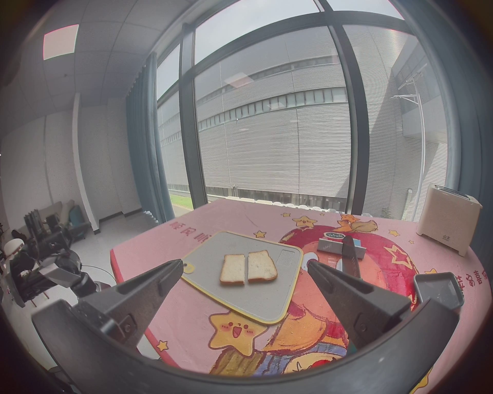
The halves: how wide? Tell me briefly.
Around 0.047 m across.
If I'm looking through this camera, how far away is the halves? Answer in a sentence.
That's 0.252 m.
